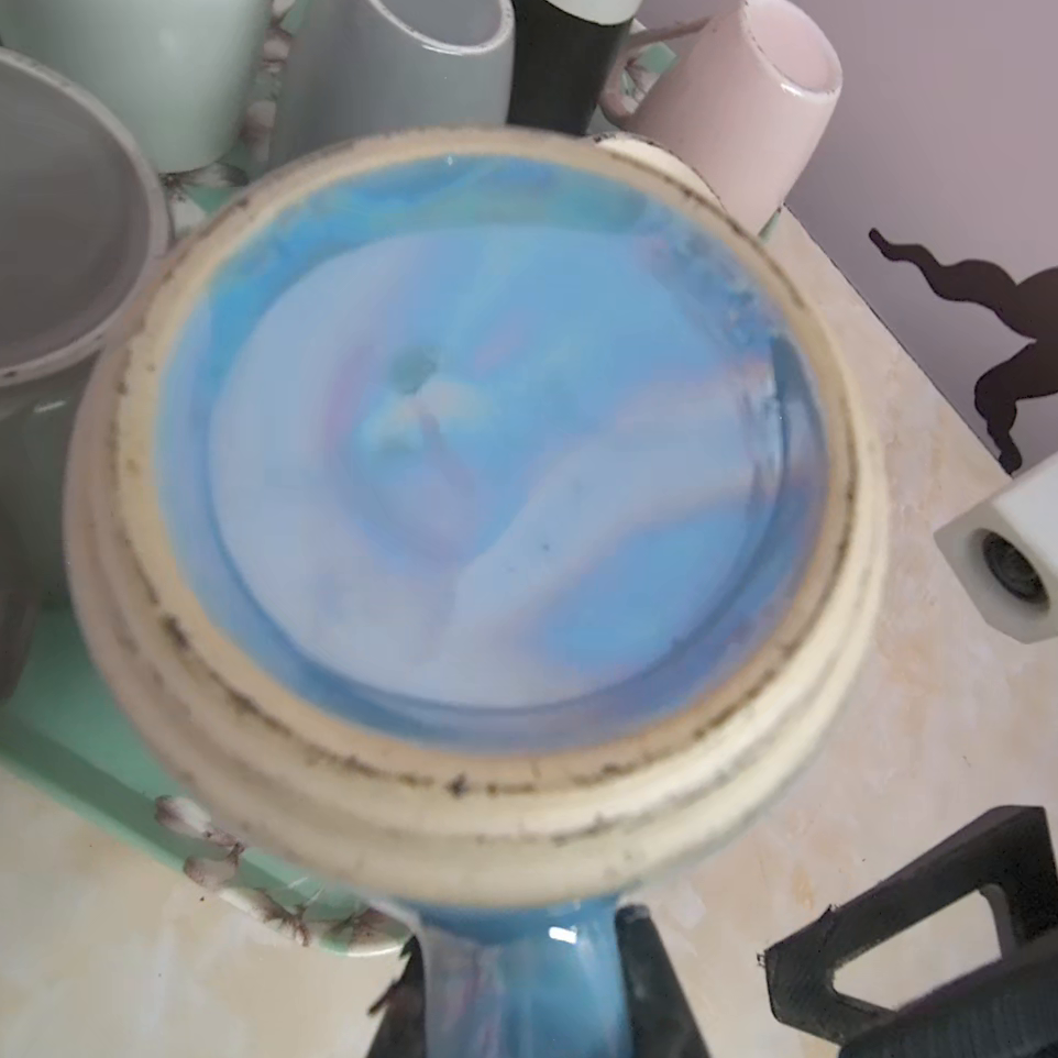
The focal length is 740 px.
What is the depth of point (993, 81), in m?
0.411
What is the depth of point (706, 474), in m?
0.066
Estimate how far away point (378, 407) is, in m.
0.070
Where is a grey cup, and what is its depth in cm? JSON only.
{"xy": [404, 48], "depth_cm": 21.2}
